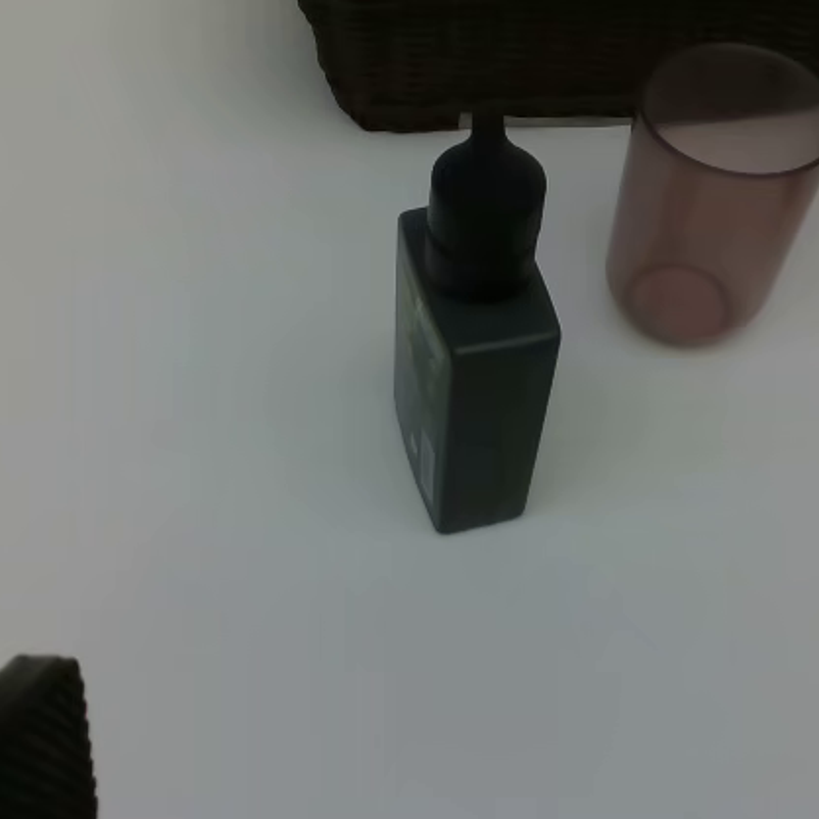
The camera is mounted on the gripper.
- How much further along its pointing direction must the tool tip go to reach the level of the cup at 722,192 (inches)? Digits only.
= 11.1
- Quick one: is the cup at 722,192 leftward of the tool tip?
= No
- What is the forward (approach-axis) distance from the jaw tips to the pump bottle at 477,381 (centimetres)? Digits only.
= 21.4
